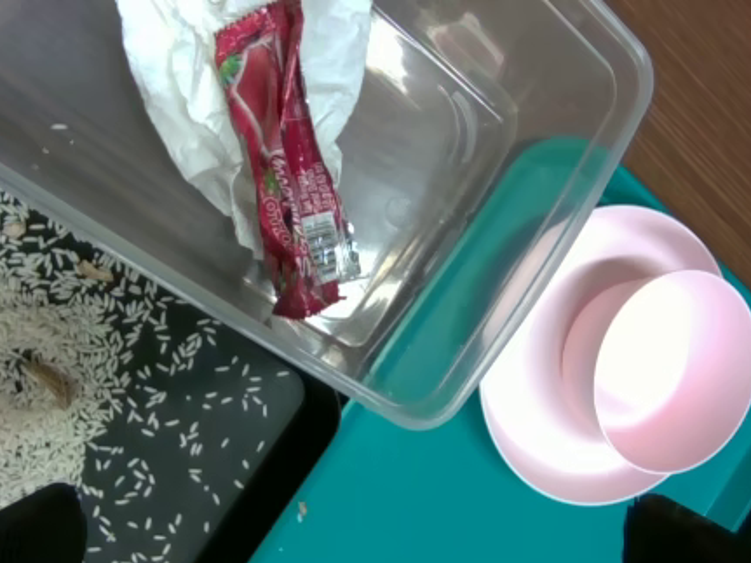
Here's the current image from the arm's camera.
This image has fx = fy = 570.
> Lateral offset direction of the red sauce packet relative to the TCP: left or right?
I'm going with left.
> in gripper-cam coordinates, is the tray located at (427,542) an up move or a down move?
Go down.
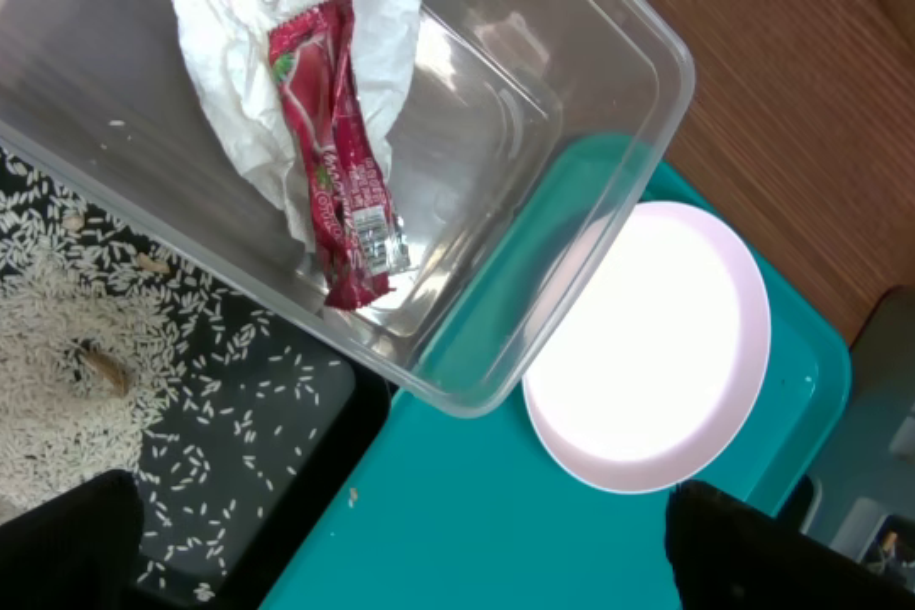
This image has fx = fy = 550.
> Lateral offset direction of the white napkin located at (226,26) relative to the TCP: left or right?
I'm going with left.
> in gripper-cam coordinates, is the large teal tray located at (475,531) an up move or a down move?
Go down.
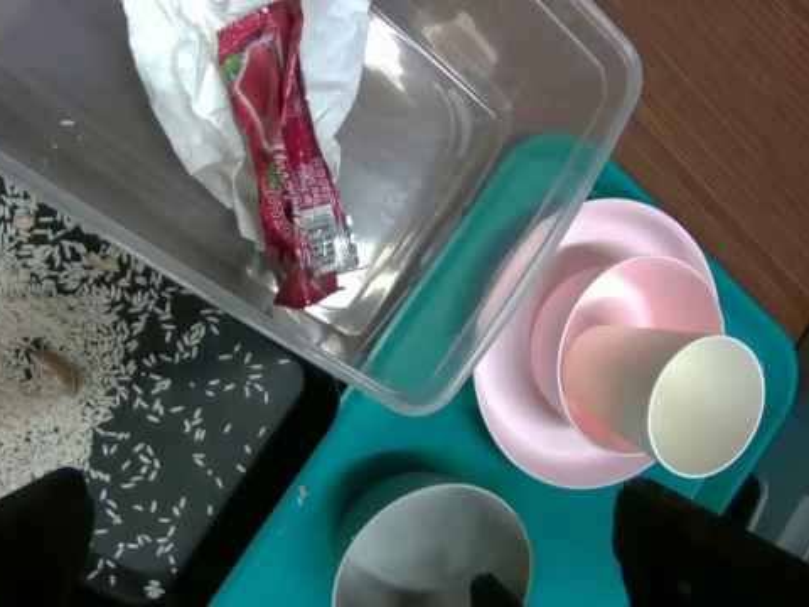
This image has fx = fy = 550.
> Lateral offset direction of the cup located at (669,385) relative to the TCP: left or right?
I'm going with right.
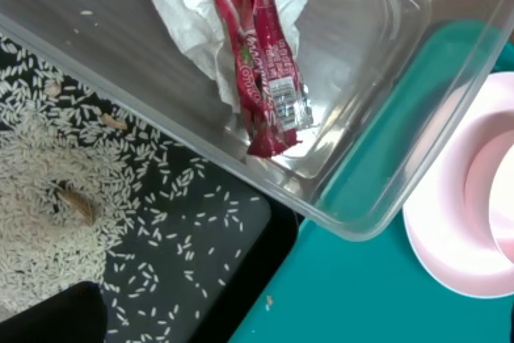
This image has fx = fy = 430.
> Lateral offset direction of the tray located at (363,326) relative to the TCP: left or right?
I'm going with right.
